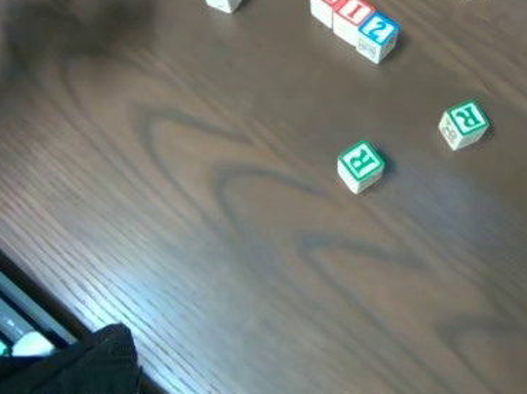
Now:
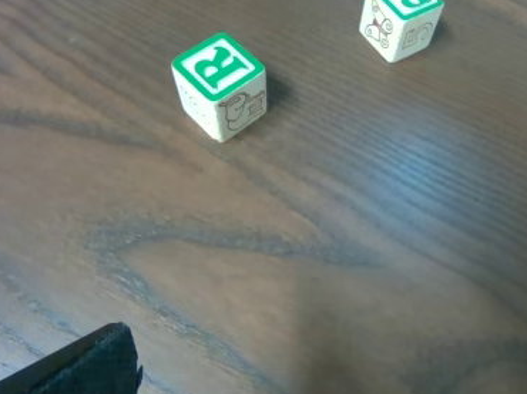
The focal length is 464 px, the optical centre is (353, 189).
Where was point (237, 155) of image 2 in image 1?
[363, 202]
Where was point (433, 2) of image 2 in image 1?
[482, 123]
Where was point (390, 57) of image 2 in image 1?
[454, 147]
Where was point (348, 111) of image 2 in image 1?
[425, 181]
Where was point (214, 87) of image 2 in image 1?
[358, 173]
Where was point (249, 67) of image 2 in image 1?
[376, 162]
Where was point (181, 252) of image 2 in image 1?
[335, 252]
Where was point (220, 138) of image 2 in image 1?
[356, 192]
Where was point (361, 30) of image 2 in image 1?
[439, 127]
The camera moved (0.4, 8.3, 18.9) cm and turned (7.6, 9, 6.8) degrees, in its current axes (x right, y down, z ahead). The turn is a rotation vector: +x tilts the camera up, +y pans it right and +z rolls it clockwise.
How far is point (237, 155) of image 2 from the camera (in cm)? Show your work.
Match in image 1: (363, 202)
Lens distortion: small
Without the rotation = (363, 202) rotated by (-7.6, -9, -6.8) degrees = (295, 268)
Parallax in y = 268 − 155 = 113 px
Pixels from centre = 268 − 189 = 79 px
Depth = (focal length × move down − pixels from centre × move ahead) / parallax = (464 × 8.3 − 79 × 18.9) / 113 = (3851.2 − 1493.1) / 113 = 2358.1 / 113 = 20.9 cm
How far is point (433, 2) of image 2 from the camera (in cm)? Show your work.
Match in image 1: (482, 123)
Lens distortion: small
Without the rotation = (482, 123) rotated by (-7.6, -9, -6.8) degrees = (401, 176)
Parallax in y = 176 − 2 = 174 px
Pixels from centre = 176 − 189 = -13 px
Depth = (focal length × move down − pixels from centre × move ahead) / parallax = (464 × 8.3 − (-13) × 18.9) / 174 = (3851.2 − (-245.7)) / 174 = 4096.9 / 174 = 23.5 cm
